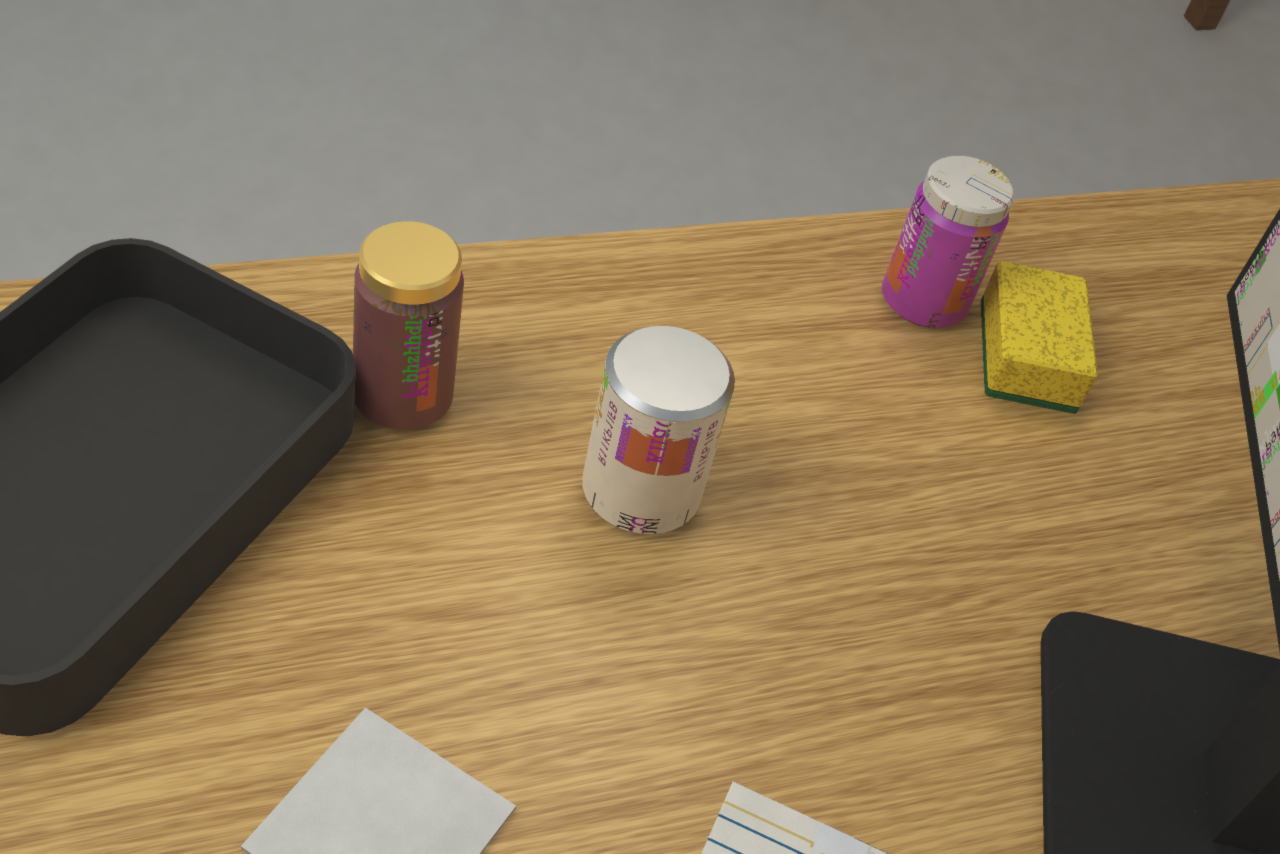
the point at (950, 842) depth estimate:
31 in
the can near (656, 428) depth estimate:
32 in
distance from camera to the point at (866, 644):
34 in
